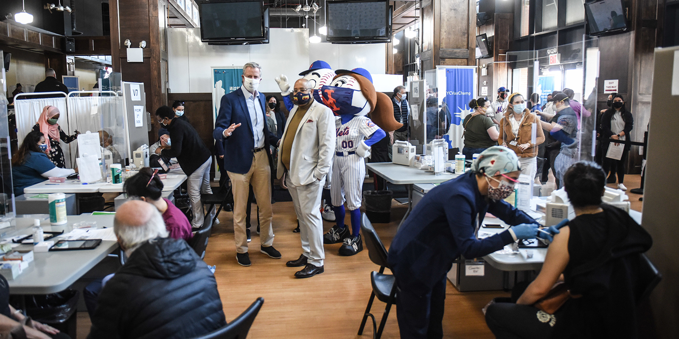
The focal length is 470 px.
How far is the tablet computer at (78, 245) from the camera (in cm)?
244.3
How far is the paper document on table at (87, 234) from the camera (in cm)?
265.2
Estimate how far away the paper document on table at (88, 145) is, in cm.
440.6
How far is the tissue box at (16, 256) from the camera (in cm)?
220.7
